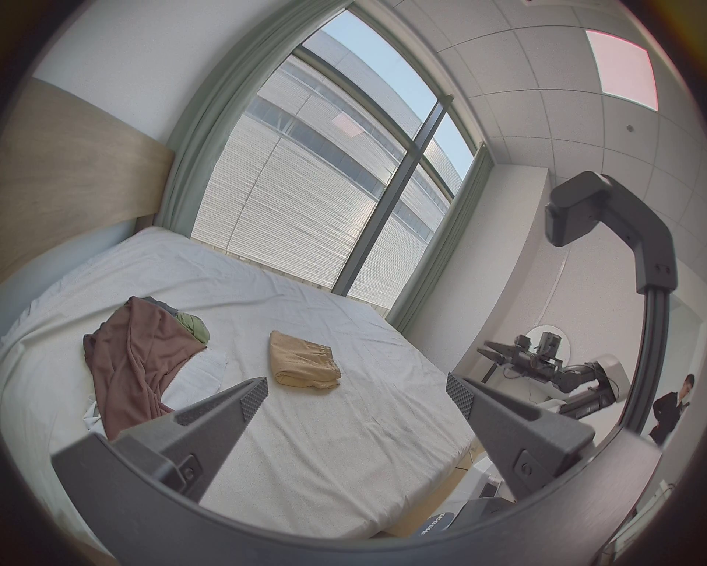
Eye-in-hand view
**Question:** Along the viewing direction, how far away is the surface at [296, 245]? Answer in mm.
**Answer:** Around 1527 mm.

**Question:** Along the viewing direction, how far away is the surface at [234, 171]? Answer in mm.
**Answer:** Around 1070 mm.

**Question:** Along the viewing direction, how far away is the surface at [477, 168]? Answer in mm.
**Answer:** Around 1953 mm.

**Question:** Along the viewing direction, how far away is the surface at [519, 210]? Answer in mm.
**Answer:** Around 1763 mm.

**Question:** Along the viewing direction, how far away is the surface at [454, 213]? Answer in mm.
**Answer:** Around 2010 mm.

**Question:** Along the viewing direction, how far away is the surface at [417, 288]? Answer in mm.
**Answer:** Around 2138 mm.

